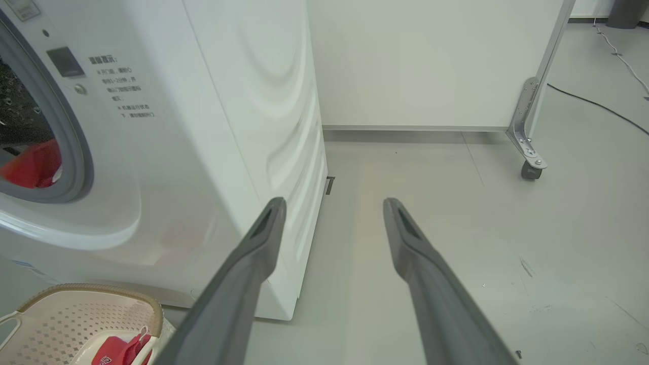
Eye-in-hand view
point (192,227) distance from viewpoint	285 mm.
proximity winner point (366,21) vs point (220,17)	Point (220,17).
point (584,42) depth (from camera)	1611 mm.
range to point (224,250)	311 mm.
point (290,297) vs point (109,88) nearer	Point (109,88).
